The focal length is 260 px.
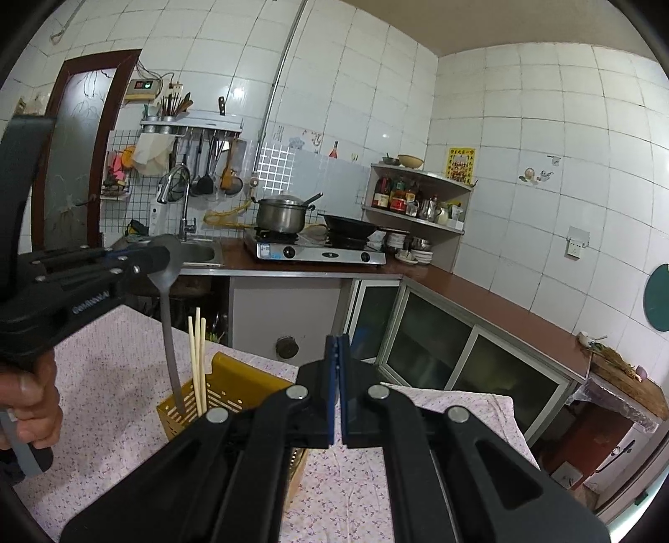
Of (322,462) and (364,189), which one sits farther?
(364,189)

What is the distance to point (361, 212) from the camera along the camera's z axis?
72.74 inches

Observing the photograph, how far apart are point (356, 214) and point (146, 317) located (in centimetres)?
155.9

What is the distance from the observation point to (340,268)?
124.8 cm

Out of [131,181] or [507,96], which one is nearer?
[131,181]

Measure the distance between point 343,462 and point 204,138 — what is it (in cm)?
147.1

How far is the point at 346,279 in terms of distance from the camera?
1287mm

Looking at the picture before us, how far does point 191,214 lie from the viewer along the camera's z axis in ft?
4.010

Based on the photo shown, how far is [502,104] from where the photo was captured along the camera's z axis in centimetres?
125.3

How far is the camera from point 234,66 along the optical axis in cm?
106.3

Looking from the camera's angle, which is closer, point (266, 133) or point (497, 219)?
point (266, 133)

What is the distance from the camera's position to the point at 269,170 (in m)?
1.415

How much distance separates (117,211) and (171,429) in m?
1.468

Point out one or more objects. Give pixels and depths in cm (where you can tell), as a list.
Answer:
- grey spoon (169,334)
- wooden chopsticks (197,359): 25.0 cm
- yellow caddy (234,391): 24.5 cm
- floral-cloth table (105,376)

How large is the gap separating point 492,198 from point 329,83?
133.2 centimetres

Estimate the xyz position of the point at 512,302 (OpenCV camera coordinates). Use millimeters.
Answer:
(1109, 174, 1331)

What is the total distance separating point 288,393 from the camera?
78mm

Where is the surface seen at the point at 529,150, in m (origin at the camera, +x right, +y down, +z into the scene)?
(1.247, -0.800, 1.159)
